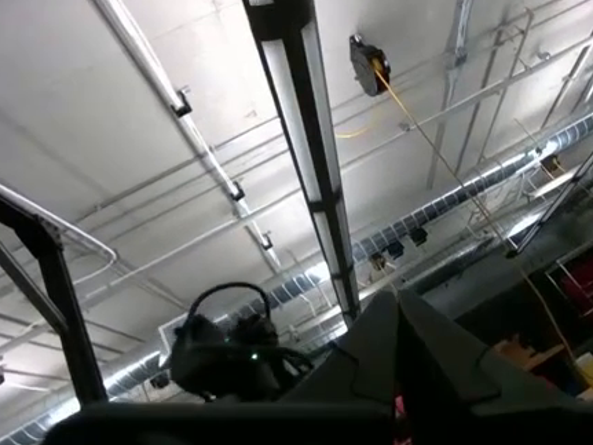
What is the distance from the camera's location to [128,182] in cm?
270.6

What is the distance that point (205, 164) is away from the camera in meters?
2.872

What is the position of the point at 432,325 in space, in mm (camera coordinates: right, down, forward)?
(25, 19, 80)

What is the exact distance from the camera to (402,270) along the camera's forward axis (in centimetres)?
497.4

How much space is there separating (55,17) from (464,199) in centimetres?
371.4

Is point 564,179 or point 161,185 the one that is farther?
point 564,179

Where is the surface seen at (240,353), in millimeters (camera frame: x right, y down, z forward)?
(-57, 135, 465)

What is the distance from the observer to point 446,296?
485.8 centimetres

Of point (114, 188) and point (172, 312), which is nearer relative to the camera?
point (114, 188)

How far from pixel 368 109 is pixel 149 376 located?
9.558 feet

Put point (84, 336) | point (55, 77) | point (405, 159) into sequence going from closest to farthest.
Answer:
1. point (84, 336)
2. point (55, 77)
3. point (405, 159)

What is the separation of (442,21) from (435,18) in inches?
2.84

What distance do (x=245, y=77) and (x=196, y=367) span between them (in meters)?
2.220

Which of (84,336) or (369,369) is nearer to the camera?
(369,369)

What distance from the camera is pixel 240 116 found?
8.729ft

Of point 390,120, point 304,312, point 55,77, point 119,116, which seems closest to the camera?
point 55,77

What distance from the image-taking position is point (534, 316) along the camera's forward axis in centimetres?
442.1

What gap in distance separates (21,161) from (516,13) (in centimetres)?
312.2

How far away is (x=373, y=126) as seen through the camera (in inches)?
128.20

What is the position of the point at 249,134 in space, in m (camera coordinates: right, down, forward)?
(-0.278, -0.539, 2.798)

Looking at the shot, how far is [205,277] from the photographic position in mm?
3861

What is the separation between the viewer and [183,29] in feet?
6.863

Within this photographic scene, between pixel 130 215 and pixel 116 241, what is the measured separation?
265 millimetres
